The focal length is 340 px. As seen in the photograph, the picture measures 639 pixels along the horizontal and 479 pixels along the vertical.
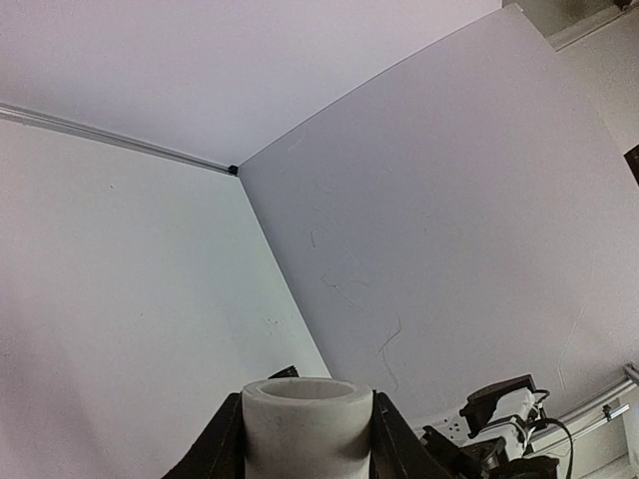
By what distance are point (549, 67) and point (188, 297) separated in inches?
39.85

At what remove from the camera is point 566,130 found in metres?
0.659

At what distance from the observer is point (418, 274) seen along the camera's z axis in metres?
0.807

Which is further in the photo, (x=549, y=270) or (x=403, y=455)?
(x=549, y=270)

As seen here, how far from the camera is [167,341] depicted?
1.540ft

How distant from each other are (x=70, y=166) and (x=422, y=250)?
0.767m

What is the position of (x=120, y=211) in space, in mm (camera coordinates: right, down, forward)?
(-320, -37, 509)

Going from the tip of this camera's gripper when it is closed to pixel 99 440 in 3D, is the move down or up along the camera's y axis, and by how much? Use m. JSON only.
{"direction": "down", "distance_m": 0.189}

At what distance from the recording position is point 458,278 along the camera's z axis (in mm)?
769

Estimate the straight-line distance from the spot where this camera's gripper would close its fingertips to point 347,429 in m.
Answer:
0.024

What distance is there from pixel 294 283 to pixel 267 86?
51.8 cm

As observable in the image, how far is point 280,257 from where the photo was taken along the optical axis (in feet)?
3.103

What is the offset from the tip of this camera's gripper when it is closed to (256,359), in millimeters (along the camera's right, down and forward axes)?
(-108, 196, 536)

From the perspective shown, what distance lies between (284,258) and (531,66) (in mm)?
867

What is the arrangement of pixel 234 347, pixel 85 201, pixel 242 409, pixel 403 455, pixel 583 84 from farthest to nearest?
pixel 583 84 → pixel 234 347 → pixel 85 201 → pixel 242 409 → pixel 403 455

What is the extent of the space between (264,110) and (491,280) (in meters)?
0.693

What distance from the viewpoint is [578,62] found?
0.779 metres

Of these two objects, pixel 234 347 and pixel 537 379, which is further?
pixel 537 379

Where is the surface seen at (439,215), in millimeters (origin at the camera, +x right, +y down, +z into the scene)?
(315, -45, 792)

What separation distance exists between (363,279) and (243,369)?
40.1 centimetres

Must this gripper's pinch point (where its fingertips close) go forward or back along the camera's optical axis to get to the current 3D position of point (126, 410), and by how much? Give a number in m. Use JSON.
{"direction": "forward", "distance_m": 0.252}

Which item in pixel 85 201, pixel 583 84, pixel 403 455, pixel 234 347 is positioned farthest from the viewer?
pixel 583 84

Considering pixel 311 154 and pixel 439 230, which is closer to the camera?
pixel 439 230

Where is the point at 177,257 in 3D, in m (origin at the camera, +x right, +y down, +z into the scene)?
(-0.242, 0.045, 0.583)

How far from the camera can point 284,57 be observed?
25.57 inches

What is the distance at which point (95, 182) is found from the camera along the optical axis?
48.1cm

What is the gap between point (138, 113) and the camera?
583mm
